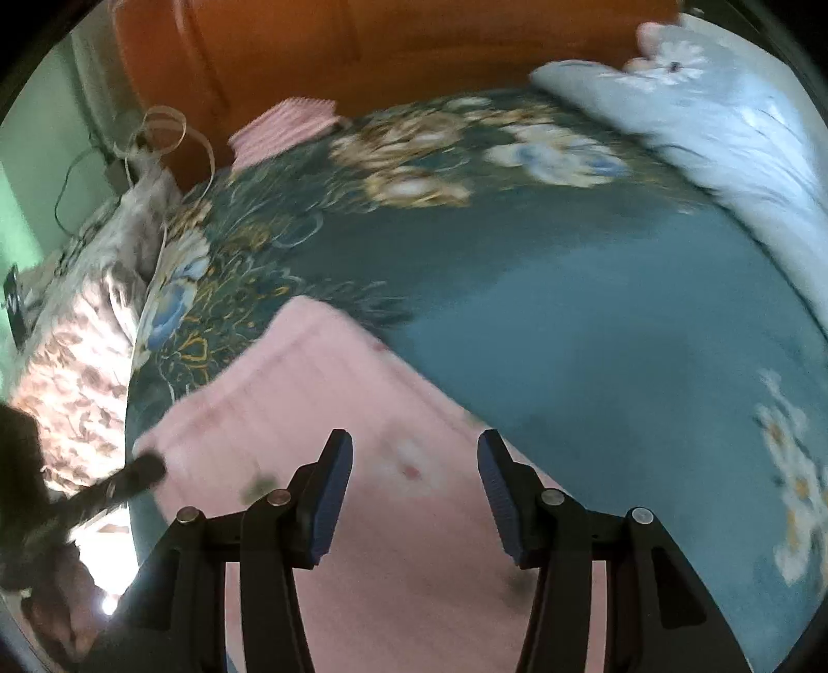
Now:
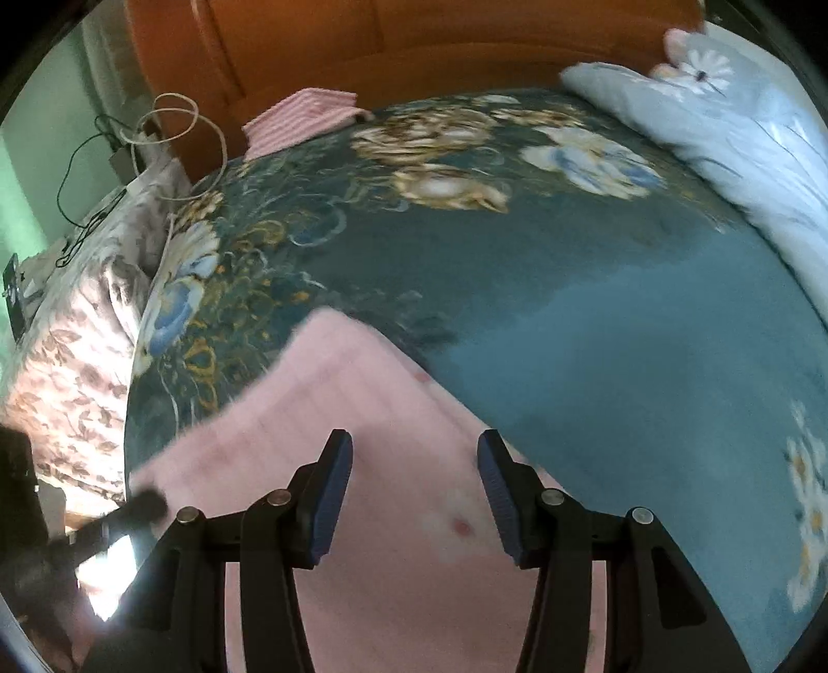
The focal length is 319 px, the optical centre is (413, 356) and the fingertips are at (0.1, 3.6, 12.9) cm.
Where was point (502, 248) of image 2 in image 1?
[463, 238]
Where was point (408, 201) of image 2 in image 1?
[379, 203]
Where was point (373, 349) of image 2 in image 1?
[343, 331]
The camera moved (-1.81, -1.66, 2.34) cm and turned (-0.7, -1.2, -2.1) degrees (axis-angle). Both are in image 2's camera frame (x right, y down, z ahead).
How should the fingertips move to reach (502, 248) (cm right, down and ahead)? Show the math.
In image 1: (463, 238)
Lens distortion: too large to triangulate
Estimated depth ~ 22.1 cm
Right of the camera ~ 6.7 cm
Down from the camera ~ -8.0 cm
Offset = (right, down, depth) - fingertips = (6.7, -8.0, 22.1) - (0.1, 3.6, 12.9) = (6.6, -11.6, 9.2) cm
Between the fingers? no
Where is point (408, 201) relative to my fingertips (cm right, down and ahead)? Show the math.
In image 1: (379, 203)
Lens distortion: too large to triangulate
Estimated depth ~ 27.0 cm
Right of the camera ~ -0.4 cm
Down from the camera ~ -14.3 cm
Offset = (right, down, depth) - fingertips = (-0.4, -14.3, 27.0) - (0.1, 3.6, 12.9) = (-0.5, -17.9, 14.1) cm
Between the fingers? no
